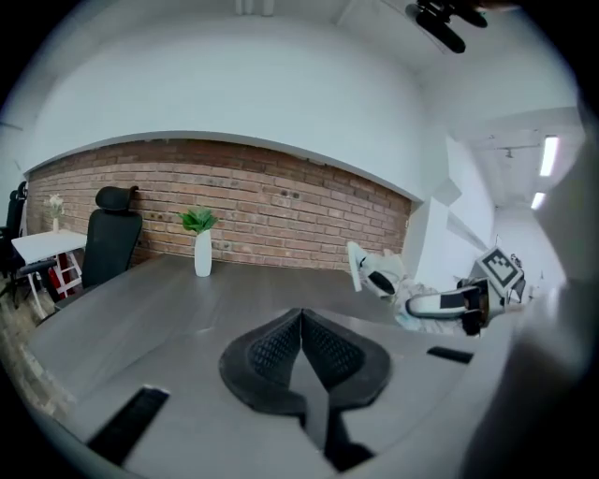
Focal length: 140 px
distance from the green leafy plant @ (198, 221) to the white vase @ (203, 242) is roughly 0.09 meters
